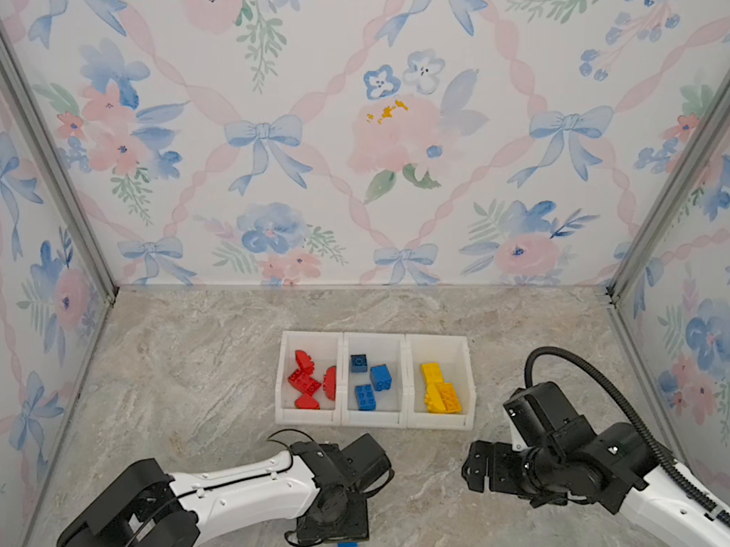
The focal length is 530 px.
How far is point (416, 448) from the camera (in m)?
0.98
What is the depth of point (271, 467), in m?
0.58
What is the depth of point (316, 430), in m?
1.00
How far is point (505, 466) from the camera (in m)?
0.70
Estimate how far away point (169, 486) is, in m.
0.48
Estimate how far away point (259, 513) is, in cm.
54.9
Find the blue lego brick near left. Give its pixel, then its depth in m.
(367, 402), 1.018 m
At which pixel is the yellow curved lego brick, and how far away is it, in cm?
(452, 405), 101.1 cm
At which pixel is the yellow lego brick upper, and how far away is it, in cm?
(434, 374), 106.0 cm
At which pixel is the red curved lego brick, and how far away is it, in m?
(305, 367), 1.069 m
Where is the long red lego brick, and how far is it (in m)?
(303, 378), 1.051 m
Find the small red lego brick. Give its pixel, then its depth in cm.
(308, 402), 103.5 cm
